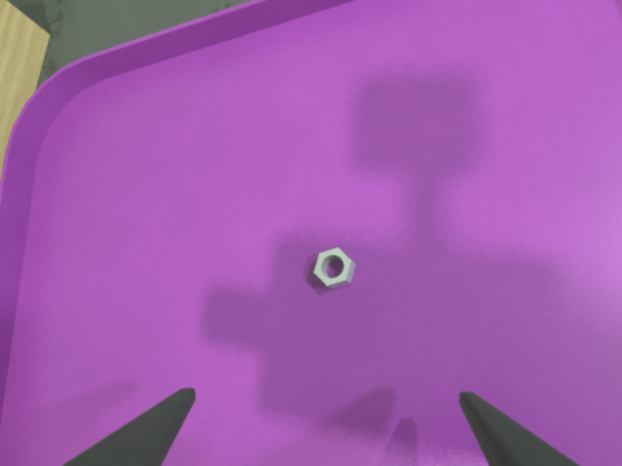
(1) Between the nut at (324, 264) and the tray at (454, 206), how far is it?
Solution: approx 0.053 m
(2) The nut at (324, 264) is how far from the camera?
Solution: The camera is 0.169 m from the nut at (324, 264).
(3) Could you estimate how far point (169, 22) is from the camera?
Solution: 0.247 m, roughly.
(4) Q: distance between point (169, 22) and point (323, 281)?
Solution: Close to 0.176 m.
